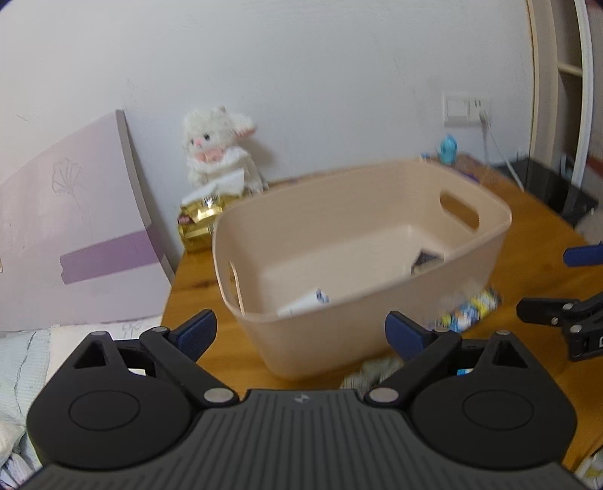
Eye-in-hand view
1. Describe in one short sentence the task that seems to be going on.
A robot seems to be putting small items into a bin or taking them out.
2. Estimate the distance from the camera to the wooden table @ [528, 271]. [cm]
30.1
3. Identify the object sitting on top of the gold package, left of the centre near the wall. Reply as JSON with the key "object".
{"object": "white plush toy"}
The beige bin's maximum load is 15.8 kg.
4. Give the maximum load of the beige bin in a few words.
15.8 kg
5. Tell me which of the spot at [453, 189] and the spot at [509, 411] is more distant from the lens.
spot at [453, 189]
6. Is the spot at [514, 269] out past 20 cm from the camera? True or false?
true
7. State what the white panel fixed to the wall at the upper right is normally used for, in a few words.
Switching and supplying electrical power
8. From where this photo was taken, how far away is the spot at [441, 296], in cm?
22.4
